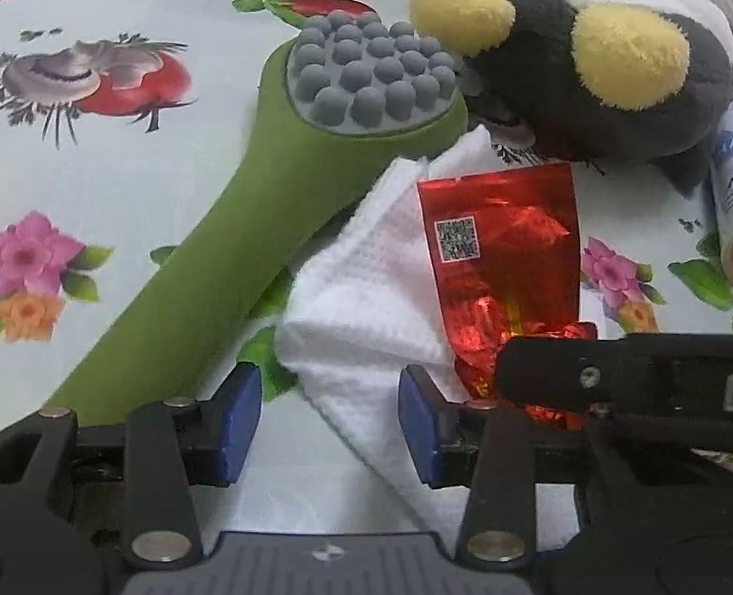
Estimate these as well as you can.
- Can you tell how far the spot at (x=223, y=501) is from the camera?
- 0.15 metres
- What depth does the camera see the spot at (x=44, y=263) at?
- 0.18 metres
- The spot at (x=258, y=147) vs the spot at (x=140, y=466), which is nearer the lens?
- the spot at (x=140, y=466)
